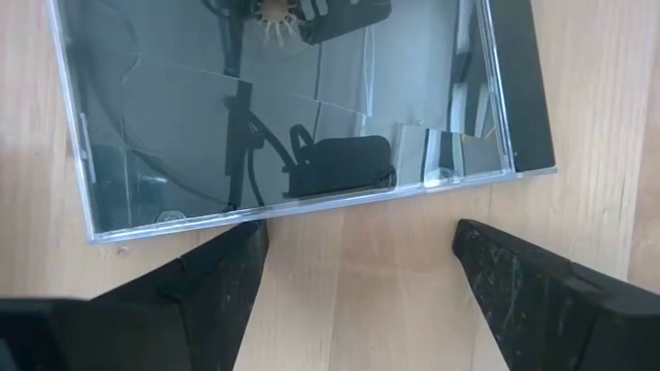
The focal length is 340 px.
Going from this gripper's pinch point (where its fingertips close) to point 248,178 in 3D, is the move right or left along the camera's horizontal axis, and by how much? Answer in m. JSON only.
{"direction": "left", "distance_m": 0.034}

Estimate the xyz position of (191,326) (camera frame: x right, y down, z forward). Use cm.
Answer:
(-2.6, 2.7, 6.4)

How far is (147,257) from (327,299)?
0.055 meters

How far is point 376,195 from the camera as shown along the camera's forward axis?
0.096 metres

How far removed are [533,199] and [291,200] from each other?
72 millimetres

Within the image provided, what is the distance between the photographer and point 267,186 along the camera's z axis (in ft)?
0.315

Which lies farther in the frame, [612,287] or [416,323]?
[416,323]

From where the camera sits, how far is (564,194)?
0.100 metres

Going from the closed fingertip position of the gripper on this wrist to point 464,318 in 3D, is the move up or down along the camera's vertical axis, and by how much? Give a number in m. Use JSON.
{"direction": "down", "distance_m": 0.022}

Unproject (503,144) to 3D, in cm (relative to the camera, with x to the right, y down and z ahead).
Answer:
(5.0, -1.2, 9.6)

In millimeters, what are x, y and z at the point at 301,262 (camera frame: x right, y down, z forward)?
(-8, 23, 100)

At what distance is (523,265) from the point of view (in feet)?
0.247

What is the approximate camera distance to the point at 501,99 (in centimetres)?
9.6

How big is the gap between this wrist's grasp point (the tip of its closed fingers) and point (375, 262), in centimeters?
1.1

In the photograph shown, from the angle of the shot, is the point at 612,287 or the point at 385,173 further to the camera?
the point at 385,173

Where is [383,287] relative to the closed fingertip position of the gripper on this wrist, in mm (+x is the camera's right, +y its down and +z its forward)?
(6, 12, -9)

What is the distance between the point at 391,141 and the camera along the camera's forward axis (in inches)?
3.76

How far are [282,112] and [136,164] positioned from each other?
0.146ft

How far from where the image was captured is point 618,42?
0.098 metres

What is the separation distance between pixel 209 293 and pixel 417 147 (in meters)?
0.065

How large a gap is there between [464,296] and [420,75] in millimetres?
67

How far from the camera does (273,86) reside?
0.314 feet

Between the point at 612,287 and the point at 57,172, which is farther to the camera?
the point at 57,172

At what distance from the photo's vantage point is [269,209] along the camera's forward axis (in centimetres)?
9.6
